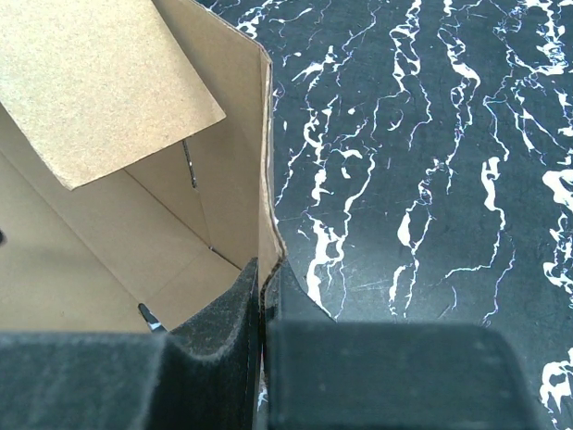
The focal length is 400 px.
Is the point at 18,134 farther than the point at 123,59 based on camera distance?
Yes

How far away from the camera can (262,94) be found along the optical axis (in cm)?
12.4

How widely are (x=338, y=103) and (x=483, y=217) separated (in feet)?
0.502

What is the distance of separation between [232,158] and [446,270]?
0.176 metres

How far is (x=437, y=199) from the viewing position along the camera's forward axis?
0.975 ft

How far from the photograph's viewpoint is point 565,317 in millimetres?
249

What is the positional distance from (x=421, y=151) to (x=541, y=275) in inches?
4.89

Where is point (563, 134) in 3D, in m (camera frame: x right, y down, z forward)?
(0.229, -0.066, 0.329)

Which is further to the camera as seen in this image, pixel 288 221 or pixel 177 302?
pixel 288 221

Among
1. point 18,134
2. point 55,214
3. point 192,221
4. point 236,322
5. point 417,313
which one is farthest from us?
point 18,134

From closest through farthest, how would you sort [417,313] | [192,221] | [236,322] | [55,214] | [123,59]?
1. [236,322]
2. [123,59]
3. [417,313]
4. [192,221]
5. [55,214]

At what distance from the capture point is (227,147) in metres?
0.164

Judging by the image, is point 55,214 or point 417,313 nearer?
point 417,313

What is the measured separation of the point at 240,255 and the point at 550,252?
0.211 meters

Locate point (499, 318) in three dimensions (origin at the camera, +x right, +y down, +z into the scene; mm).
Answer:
(134, 65, 249)

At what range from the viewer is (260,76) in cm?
11.9

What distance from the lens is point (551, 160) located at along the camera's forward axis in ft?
1.033

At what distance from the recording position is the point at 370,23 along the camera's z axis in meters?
0.414

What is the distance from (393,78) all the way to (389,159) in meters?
0.098

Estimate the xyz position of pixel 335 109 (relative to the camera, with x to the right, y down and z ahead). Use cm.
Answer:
(4.3, -9.1, 34.9)

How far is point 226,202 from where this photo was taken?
0.675 feet

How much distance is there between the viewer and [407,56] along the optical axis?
0.385 meters

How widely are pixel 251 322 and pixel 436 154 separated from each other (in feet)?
0.896
